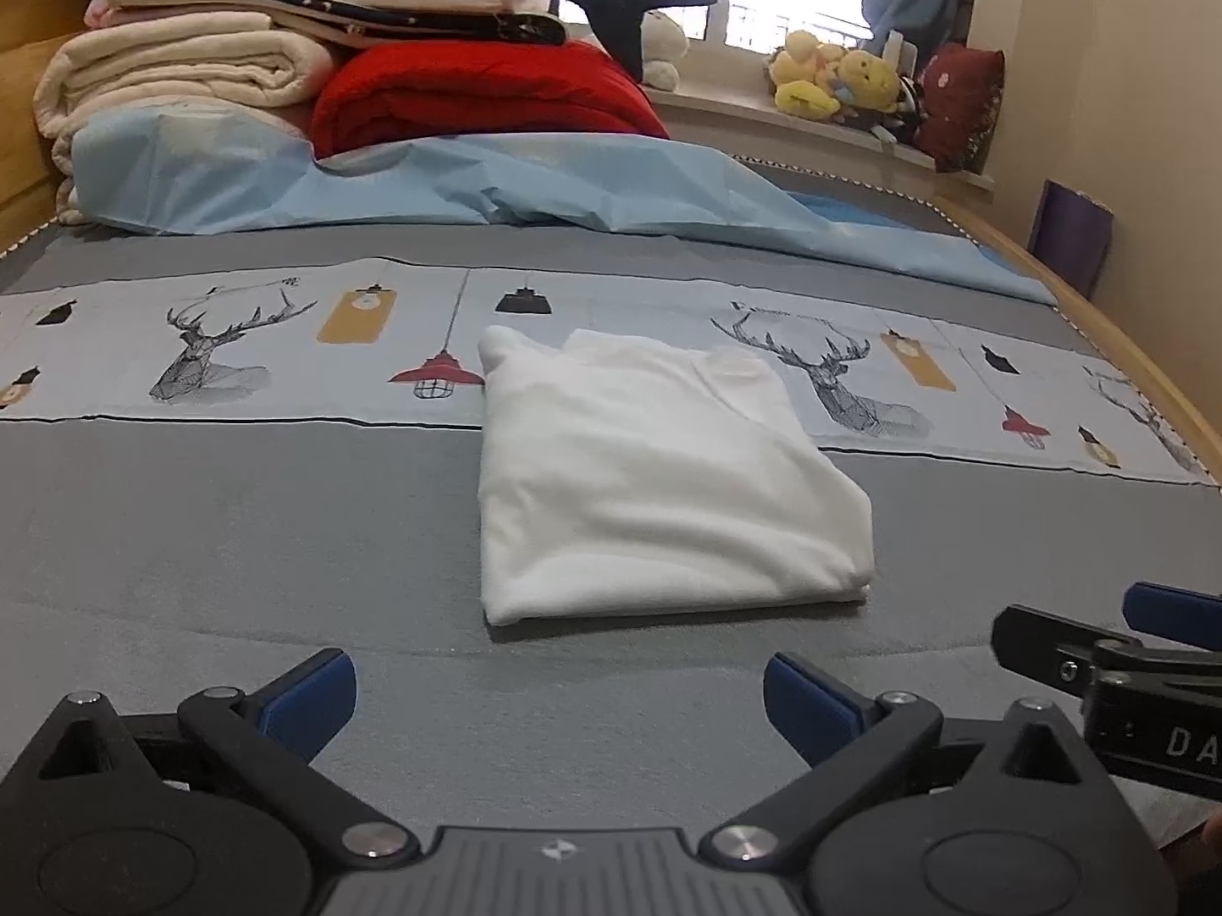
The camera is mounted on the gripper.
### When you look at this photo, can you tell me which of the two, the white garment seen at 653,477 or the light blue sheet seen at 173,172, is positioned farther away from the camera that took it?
light blue sheet

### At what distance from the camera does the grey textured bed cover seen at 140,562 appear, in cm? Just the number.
35

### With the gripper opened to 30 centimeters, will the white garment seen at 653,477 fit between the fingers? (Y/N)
Y

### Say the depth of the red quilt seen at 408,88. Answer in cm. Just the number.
79

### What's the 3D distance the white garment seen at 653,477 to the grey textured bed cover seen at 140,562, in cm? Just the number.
35

